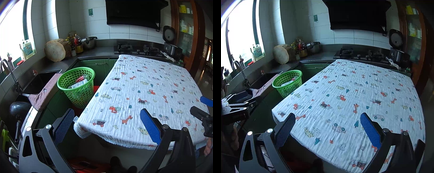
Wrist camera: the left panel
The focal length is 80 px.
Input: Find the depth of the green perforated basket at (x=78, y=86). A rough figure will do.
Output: Roughly 47 centimetres.
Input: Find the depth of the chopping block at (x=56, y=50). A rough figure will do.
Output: Roughly 79 centimetres.
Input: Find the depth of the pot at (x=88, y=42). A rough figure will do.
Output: Roughly 106 centimetres.
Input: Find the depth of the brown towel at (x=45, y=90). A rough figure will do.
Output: Roughly 47 centimetres.
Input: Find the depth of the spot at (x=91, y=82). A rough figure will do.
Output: Roughly 52 centimetres.
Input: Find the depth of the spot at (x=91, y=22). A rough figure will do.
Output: Roughly 102 centimetres.
